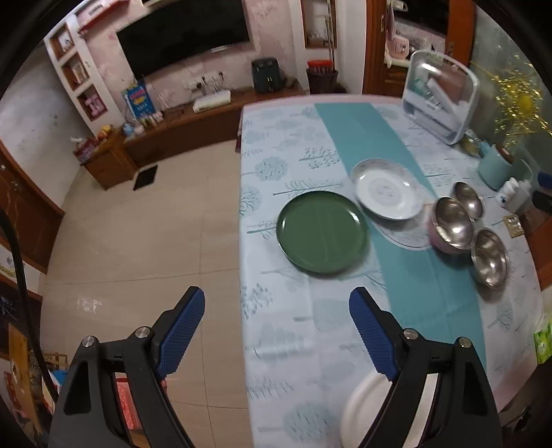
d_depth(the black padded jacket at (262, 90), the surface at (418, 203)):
Black padded jacket not found.
real distance the surface at (108, 204) to the surface at (222, 287):
1.609 m.
tiled floor in frame:
Yes.
tree-print tablecloth (x, y):
(276, 345)
the surface at (347, 88)–the surface at (369, 291) distance:
1.844 m.
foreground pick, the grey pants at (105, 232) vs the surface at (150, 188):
Can't see any grey pants.
farther item, the white plate at (362, 407) vs the surface at (427, 252):
The surface at (427, 252).
